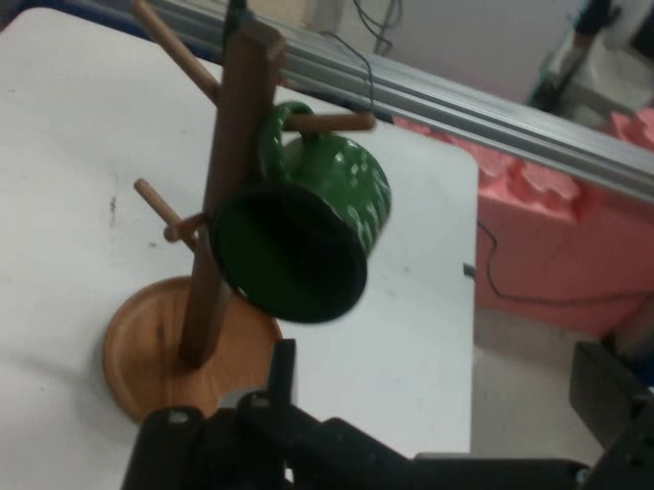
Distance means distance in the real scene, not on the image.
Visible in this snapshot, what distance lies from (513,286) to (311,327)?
0.91 meters

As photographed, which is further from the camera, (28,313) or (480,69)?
(480,69)

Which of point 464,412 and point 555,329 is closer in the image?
point 464,412

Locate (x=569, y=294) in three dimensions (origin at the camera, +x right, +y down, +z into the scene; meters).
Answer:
(0.533, 0.111, 1.371)

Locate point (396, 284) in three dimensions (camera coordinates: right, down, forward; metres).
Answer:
(0.071, 0.041, 0.636)

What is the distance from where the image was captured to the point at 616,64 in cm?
232.6

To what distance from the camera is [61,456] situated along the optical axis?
1.471ft

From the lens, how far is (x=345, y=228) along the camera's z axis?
0.980 ft

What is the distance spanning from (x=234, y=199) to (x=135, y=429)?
250mm

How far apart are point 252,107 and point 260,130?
1.3cm

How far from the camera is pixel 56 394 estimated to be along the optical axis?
476mm

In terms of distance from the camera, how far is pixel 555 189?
120.6 cm

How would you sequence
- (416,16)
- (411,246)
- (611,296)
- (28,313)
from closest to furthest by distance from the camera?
(28,313)
(411,246)
(416,16)
(611,296)

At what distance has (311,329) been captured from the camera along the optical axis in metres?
0.57

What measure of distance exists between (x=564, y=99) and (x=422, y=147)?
154.7 cm

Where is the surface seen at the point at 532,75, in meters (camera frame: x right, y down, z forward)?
(0.391, -0.324, 1.188)

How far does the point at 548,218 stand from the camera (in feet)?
4.01

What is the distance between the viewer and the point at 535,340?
4.655ft

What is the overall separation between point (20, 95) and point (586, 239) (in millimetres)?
1034

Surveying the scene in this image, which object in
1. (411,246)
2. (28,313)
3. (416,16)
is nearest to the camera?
(28,313)

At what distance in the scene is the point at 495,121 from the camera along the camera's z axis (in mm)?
1037

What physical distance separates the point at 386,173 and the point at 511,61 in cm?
57.2

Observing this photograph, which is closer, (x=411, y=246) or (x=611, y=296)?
(x=411, y=246)
